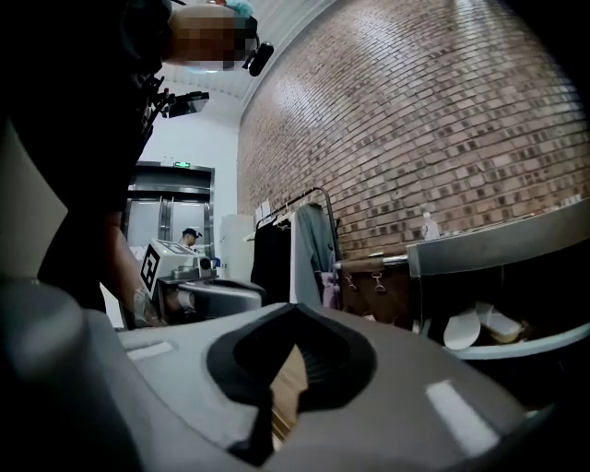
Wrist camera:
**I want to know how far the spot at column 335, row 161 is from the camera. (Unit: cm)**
Looks like 98.9cm.

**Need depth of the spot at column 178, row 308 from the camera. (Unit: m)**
It's 0.132m away.

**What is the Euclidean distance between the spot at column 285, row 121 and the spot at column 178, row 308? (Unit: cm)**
Around 209.2cm.

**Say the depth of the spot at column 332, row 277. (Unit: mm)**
703mm, roughly.

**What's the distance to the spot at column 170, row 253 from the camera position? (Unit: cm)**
15.5cm, roughly.

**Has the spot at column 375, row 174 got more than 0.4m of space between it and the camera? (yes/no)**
Yes.

